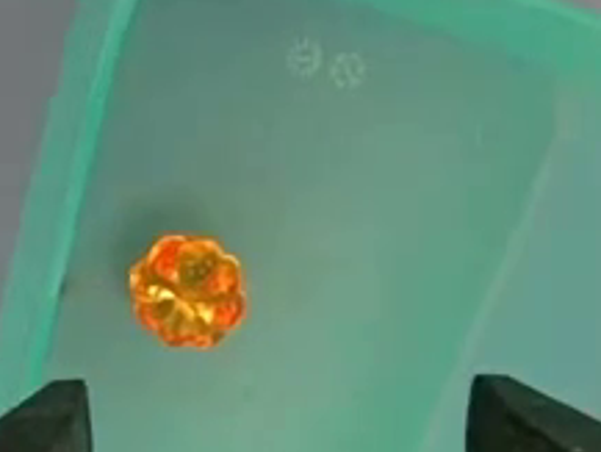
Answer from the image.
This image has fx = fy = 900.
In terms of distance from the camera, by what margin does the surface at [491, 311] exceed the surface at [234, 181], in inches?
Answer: 1.4 inches
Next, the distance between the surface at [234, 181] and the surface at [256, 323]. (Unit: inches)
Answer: 1.3 inches
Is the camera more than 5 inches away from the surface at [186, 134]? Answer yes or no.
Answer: yes
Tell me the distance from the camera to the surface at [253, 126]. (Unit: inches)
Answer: 7.1 inches
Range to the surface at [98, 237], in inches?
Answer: 7.0 inches
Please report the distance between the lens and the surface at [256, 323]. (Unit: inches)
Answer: 7.8 inches
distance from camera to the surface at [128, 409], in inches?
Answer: 7.6 inches
